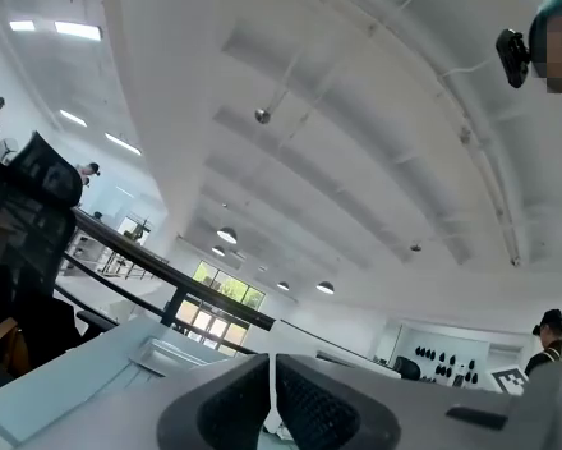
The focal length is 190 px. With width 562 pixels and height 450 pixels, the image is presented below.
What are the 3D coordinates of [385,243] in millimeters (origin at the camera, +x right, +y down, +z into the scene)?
(2514, 382, 4387)

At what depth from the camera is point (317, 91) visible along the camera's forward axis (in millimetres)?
2445

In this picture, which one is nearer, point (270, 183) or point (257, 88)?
point (257, 88)

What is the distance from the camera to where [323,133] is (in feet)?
9.99

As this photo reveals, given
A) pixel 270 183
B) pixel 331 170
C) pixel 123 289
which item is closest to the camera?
pixel 123 289

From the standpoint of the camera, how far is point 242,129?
3.60 m

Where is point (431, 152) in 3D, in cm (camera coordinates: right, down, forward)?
(212.9, -111.0, 240.6)

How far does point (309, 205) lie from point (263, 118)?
262.1 centimetres

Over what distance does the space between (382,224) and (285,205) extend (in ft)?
7.66

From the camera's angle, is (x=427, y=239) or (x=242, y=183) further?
(x=242, y=183)

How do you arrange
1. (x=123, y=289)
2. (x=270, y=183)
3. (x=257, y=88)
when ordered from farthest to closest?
(x=270, y=183), (x=257, y=88), (x=123, y=289)

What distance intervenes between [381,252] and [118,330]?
534.2 centimetres

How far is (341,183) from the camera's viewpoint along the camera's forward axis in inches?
150.95

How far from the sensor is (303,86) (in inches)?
96.45

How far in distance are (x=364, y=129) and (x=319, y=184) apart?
4.886 ft

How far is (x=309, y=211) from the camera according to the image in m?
4.75

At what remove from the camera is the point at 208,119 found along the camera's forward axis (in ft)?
11.50

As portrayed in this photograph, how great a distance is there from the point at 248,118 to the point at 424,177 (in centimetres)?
311.4

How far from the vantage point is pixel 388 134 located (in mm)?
2586

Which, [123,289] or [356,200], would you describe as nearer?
[123,289]

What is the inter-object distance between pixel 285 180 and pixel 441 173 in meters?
2.92

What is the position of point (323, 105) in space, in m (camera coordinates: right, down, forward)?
(0.600, -1.695, 2.586)

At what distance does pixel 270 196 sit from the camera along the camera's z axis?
4814 mm
